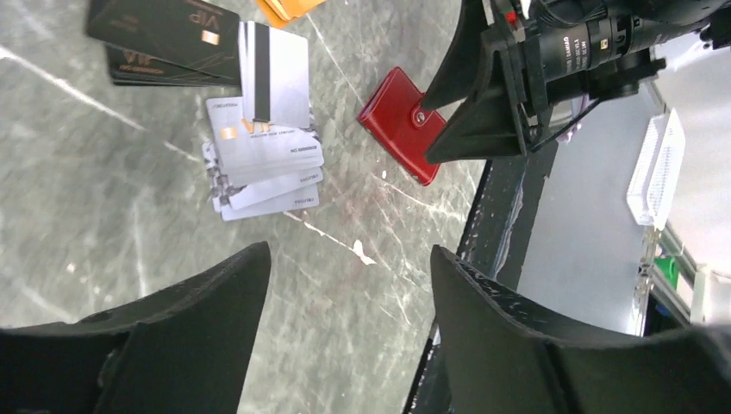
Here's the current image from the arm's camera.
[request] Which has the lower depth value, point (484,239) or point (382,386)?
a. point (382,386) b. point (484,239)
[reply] a
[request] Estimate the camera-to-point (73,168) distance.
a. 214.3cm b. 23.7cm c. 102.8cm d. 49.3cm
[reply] b
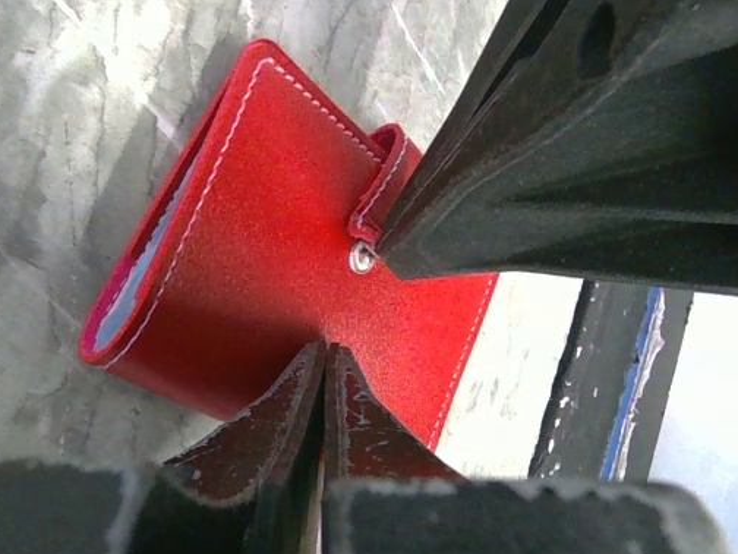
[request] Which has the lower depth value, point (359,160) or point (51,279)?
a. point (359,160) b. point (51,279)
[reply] b
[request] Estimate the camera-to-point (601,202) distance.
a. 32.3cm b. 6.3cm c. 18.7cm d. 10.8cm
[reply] d
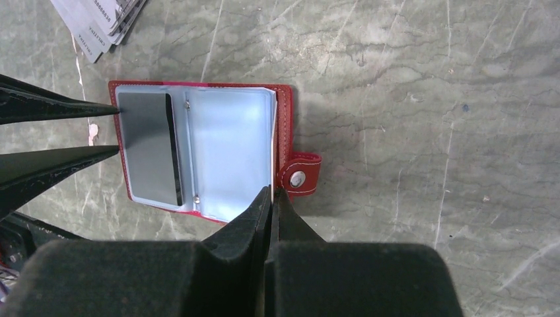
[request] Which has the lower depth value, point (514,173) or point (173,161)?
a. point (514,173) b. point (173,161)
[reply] a
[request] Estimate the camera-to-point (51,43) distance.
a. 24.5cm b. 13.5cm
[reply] a
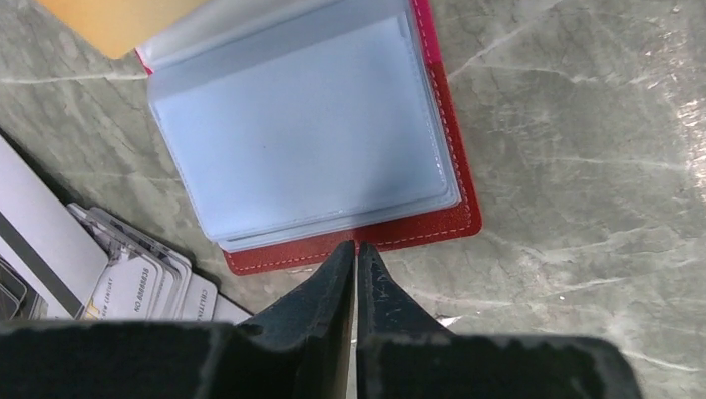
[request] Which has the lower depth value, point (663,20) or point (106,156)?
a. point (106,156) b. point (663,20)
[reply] b
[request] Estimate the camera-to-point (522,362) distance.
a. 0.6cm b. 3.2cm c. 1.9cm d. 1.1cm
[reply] b
